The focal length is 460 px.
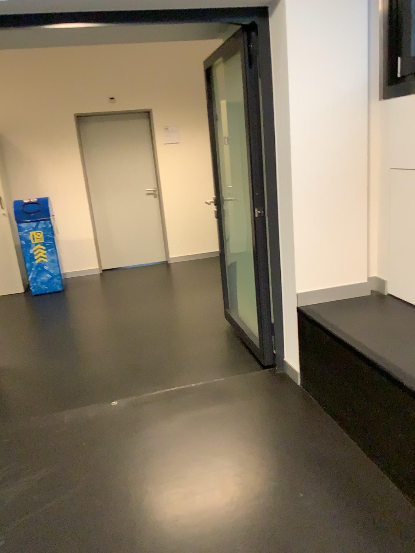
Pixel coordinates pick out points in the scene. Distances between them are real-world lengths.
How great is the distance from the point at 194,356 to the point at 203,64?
2129 millimetres

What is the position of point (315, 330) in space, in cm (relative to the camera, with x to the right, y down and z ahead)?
(57, 31, 238)

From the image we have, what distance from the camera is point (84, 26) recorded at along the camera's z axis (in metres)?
2.09

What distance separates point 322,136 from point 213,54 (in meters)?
1.30

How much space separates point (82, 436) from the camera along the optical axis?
2371 millimetres

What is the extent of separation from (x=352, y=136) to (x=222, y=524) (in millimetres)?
1937

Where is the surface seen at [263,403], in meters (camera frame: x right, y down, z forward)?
(0.31, 0.74, 2.52)

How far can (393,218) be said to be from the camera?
8.26 feet

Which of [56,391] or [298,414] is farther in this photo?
[56,391]

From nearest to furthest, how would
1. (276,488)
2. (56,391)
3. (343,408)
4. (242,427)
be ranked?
(276,488) → (343,408) → (242,427) → (56,391)

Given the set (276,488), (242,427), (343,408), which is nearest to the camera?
(276,488)

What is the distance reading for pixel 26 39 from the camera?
2549 millimetres

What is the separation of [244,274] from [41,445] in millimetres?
1796

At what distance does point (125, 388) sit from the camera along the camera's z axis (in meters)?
2.87

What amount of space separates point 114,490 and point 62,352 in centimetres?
180

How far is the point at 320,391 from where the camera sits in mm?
2406

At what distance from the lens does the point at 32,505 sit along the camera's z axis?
6.31 feet

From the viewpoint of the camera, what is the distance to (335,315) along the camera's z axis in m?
2.38

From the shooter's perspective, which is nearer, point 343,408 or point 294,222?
point 343,408

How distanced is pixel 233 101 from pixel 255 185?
0.76 meters

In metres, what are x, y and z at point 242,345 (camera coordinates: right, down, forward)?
(0.26, 0.55, 3.37)

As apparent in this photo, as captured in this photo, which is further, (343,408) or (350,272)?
(350,272)

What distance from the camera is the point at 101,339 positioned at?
149 inches
